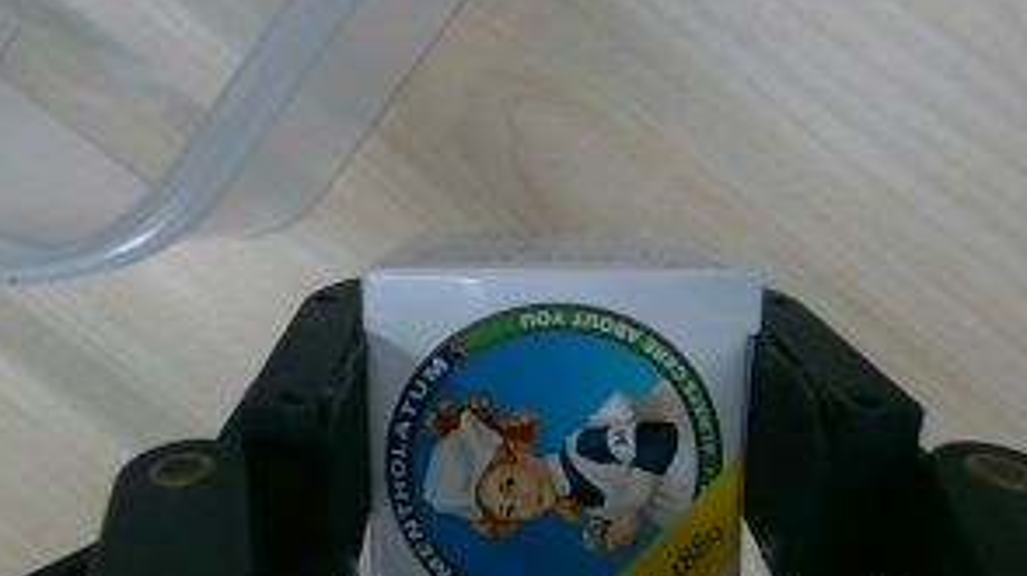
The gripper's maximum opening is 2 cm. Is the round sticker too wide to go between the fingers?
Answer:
Yes.
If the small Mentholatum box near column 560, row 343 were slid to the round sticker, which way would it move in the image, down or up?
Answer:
Down.
